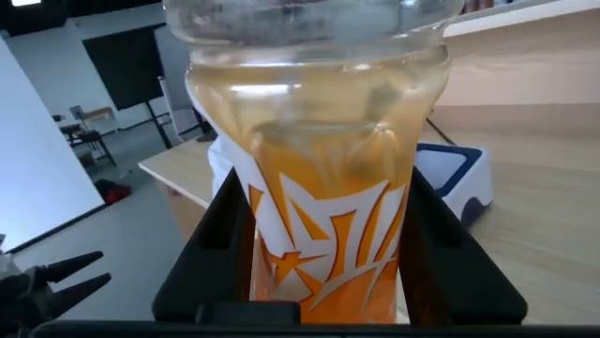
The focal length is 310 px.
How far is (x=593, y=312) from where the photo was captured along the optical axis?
0.221 m

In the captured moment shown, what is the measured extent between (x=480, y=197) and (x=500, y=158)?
14.9 cm

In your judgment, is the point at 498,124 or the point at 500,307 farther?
the point at 498,124

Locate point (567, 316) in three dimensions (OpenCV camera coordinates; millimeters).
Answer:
(197, 107, 222)

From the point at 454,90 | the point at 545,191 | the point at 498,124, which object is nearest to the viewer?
the point at 545,191

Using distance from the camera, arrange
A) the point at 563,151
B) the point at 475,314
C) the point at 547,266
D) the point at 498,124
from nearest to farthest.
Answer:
the point at 475,314 < the point at 547,266 < the point at 563,151 < the point at 498,124

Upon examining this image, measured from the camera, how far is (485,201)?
1.101ft

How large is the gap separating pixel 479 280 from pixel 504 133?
521mm

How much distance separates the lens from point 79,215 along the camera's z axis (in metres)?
2.902

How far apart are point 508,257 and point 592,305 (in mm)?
63

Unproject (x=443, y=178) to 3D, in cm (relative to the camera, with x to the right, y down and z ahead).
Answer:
(15.0, 0.9, 31.3)

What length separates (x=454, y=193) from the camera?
290mm

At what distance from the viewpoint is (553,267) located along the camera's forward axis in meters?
0.260

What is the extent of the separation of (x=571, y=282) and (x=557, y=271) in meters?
0.012

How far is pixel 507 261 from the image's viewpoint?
0.909ft

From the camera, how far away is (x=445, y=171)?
32.2cm

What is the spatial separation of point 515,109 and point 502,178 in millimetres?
250

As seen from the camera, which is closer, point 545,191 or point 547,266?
point 547,266

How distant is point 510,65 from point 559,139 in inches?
7.51

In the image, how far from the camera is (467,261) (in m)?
0.075

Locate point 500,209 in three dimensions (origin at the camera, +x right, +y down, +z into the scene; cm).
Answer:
(22.6, 4.4, 33.9)

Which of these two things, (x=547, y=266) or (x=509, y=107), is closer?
(x=547, y=266)

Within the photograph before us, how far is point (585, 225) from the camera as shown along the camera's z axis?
28.9cm
